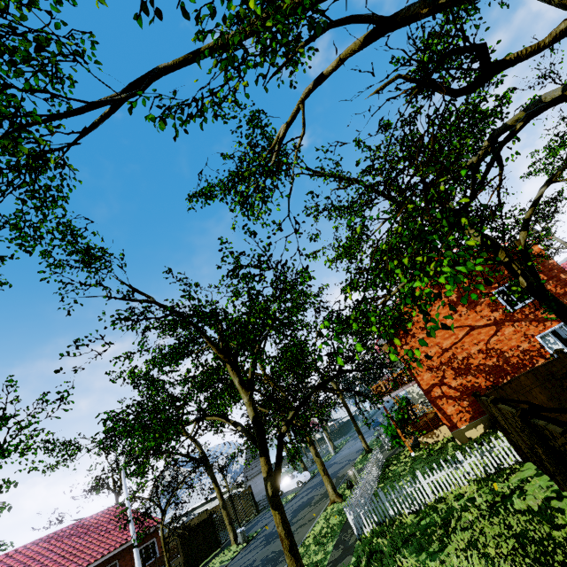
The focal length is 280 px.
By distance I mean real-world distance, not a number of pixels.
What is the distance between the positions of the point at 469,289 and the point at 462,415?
15.2m

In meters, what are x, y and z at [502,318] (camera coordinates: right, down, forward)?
(12.35, 1.97, 15.97)

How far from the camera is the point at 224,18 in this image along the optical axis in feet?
14.4

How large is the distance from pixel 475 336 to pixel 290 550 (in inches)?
553

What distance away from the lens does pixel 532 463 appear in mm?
9758

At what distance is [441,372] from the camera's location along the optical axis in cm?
1644

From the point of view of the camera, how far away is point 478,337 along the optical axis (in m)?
16.2

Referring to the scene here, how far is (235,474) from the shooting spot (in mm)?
33625

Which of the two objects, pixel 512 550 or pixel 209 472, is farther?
pixel 209 472

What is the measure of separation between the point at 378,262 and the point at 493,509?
9.38 meters

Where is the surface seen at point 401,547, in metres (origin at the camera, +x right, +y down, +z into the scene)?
(3.90, 8.70, 9.36)

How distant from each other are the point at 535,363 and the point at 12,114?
835 inches

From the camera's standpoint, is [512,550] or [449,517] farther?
[449,517]

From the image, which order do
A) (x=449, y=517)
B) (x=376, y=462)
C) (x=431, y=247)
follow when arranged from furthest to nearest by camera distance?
(x=376, y=462) → (x=449, y=517) → (x=431, y=247)

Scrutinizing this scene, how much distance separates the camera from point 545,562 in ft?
19.3

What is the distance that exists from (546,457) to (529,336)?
35.3 feet

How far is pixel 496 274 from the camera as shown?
26.2 feet

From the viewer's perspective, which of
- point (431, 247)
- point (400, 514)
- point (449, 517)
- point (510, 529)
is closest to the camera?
point (431, 247)

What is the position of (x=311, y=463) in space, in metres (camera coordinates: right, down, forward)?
(4.40, 28.44, 44.72)

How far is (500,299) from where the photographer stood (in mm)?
16250

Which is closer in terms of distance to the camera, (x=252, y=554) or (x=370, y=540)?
(x=370, y=540)

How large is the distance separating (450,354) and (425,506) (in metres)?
8.52

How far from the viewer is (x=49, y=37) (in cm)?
497
